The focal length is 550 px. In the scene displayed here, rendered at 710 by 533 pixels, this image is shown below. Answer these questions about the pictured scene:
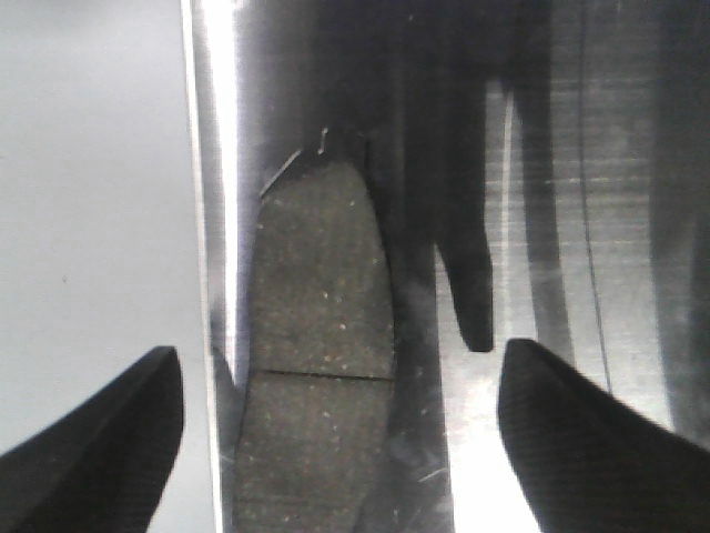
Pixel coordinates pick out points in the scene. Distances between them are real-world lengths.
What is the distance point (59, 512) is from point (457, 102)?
11.1cm

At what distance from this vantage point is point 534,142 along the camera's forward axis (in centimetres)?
13.2

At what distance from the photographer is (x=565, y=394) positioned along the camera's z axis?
0.295ft

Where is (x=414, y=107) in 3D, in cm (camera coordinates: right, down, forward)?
(1.7, -3.3, 13.0)

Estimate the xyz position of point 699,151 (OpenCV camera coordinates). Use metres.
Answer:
(0.087, -0.023, 0.134)

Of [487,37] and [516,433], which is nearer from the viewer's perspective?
[516,433]

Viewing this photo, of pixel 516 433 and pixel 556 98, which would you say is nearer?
pixel 516 433

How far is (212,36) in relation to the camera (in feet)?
0.423

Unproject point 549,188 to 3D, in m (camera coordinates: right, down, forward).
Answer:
(0.051, -0.014, 0.134)

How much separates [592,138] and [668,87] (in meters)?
0.021

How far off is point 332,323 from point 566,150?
0.070m

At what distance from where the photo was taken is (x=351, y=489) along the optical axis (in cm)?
12.9

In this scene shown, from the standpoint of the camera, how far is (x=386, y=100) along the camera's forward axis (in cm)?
13.0

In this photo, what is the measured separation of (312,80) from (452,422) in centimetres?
9.3

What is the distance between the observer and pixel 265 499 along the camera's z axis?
13.0 centimetres

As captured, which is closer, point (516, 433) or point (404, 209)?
point (516, 433)

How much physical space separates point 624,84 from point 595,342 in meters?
0.064

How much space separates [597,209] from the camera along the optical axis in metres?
0.135

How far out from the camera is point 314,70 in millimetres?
129

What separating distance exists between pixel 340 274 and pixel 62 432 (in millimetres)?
63

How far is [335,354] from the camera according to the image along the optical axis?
126 millimetres
